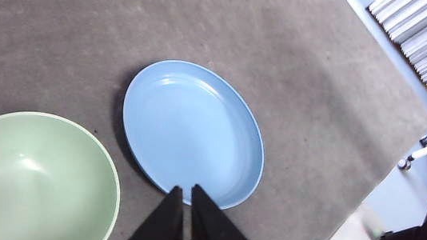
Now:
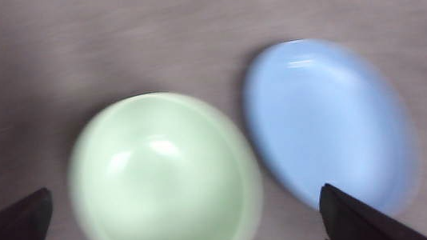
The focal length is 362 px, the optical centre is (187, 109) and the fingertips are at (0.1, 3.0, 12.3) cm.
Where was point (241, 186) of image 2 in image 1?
[112, 192]
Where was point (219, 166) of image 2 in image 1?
[90, 178]
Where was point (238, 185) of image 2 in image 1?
[109, 191]
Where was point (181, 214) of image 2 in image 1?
[51, 227]
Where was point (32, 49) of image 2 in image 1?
out of view
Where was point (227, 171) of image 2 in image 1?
[99, 182]
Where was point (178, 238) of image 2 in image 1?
out of view
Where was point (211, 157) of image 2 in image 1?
[82, 169]
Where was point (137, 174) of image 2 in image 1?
[2, 192]
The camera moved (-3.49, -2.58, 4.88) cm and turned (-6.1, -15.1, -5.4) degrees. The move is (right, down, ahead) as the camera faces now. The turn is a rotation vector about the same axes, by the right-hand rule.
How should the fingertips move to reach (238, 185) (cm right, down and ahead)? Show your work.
Same point in image 1: (109, 191)
Lens distortion: small
Corrected for the turn = (109, 191) rotated by (6.1, 15.1, 5.4) degrees = (201, 147)
Disparity in y = 147 − 185 = -38 px
Pixels from centre = 147 − 109 = 38 px
Depth = (focal length × move down − pixels from centre × move ahead) / disparity = (362 × (-2.58) − 38 × 4.88) / (-38) = (-933.96 − 185.44) / (-38) = -1119.4 / (-38) = 29.5 cm
Right of the camera = (x − centre x) × depth / focal length = (238 − 187) × 29.5 / 362 = 4.2 cm
Down from the camera = (y − centre y) × depth / focal length = (185 − 109) × 29.5 / 362 = 6.2 cm
From the fingertips = (right, down, depth) − fingertips = (4.2, 6.2, 29.5) − (0.1, 3.0, 12.3) = (4.1, 3.2, 17.2) cm
Between the fingers? no
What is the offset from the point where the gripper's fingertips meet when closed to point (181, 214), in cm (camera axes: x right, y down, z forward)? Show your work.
Same point in image 1: (51, 227)
Lens distortion: small
Corrected for the turn = (51, 227) rotated by (6.1, 15.1, 5.4) degrees = (147, 172)
Disparity in y = 172 − 214 = -42 px
Pixels from centre = 172 − 109 = 63 px
Depth = (focal length × move down − pixels from centre × move ahead) / disparity = (362 × (-2.58) − 63 × 4.88) / (-42) = (-933.96 − 307.44) / (-42) = -1241.4 / (-42) = 29.6 cm
Right of the camera = (x − centre x) × depth / focal length = (181 − 187) × 29.6 / 362 = -0.5 cm
Down from the camera = (y − centre y) × depth / focal length = (214 − 109) × 29.6 / 362 = 8.6 cm
From the fingertips = (right, down, depth) − fingertips = (-0.5, 8.6, 29.6) − (0.1, 3.0, 12.3) = (-0.6, 5.6, 17.3) cm
Between the fingers? no
